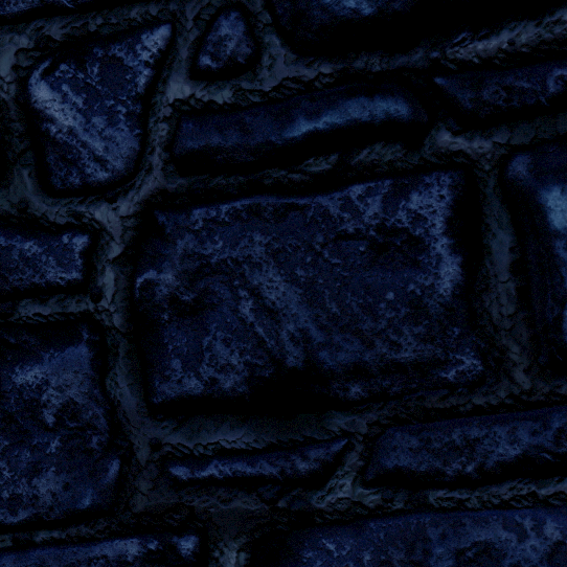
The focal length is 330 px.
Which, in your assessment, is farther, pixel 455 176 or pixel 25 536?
pixel 25 536

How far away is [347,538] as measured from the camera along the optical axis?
0.85m

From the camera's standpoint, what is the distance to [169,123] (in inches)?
31.8

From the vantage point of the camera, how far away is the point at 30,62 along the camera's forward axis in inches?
31.8

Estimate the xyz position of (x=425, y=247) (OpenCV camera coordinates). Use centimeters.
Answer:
(34, -9, 80)

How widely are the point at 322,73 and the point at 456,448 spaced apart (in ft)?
3.13

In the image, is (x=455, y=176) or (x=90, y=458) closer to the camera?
(x=455, y=176)

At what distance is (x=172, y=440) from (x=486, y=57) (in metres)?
1.20

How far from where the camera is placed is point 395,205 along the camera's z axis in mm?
800

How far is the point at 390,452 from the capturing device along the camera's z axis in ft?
2.74

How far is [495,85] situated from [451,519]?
104 cm

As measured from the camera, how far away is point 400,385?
82 centimetres

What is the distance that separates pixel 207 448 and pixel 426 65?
3.50ft

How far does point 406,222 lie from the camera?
0.80m

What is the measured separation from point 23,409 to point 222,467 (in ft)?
1.75

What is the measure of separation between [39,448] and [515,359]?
121 centimetres

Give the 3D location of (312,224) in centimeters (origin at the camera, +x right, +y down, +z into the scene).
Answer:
(7, -14, 81)

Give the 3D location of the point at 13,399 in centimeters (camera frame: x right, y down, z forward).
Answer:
(-70, 30, 86)

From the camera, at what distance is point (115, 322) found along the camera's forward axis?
84cm

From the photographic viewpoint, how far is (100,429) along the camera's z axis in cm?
86
